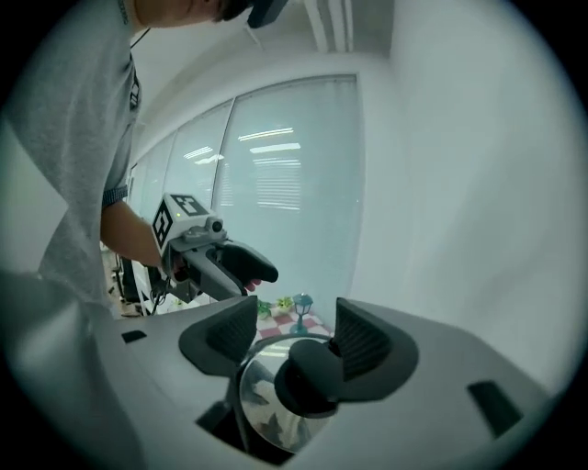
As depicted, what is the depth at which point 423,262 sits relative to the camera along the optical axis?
0.48 m

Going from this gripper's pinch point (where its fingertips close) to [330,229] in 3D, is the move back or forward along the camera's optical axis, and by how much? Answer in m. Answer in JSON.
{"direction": "forward", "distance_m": 0.646}

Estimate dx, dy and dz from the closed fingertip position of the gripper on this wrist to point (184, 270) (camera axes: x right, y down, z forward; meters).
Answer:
(-0.124, -0.008, 0.030)

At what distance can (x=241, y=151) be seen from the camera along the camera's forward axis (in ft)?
3.06

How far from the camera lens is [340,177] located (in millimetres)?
724

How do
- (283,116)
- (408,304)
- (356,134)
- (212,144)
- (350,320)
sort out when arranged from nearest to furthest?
(350,320) → (408,304) → (356,134) → (283,116) → (212,144)

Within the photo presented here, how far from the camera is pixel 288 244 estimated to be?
83.5 cm

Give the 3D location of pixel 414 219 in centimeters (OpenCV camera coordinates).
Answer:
(59.6, -6.1, 56.8)

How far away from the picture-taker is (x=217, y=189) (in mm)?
1010

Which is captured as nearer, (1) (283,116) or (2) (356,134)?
(2) (356,134)

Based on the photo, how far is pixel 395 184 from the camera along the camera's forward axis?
60.6cm

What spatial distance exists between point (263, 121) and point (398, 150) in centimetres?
93.0

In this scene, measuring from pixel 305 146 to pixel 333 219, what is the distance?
48.5 centimetres

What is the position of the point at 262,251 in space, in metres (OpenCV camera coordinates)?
(-0.215, 0.124, 0.892)

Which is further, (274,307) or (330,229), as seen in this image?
(330,229)

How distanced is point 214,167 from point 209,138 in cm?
37.5

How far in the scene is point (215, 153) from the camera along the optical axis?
1.01 m

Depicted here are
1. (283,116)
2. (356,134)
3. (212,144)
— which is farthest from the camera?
(212,144)

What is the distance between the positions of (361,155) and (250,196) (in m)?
0.74

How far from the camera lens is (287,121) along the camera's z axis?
2.667 ft

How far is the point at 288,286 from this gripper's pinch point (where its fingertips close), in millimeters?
792

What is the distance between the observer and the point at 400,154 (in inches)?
23.00

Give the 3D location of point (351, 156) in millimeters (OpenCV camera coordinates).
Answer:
(316, -426, 698)

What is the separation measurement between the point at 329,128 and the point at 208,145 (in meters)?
1.09

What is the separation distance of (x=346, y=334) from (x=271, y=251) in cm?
82.6

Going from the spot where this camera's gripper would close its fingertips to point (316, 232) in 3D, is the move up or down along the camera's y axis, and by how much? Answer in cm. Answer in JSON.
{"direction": "up", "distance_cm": 5.0}

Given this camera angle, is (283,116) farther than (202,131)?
No
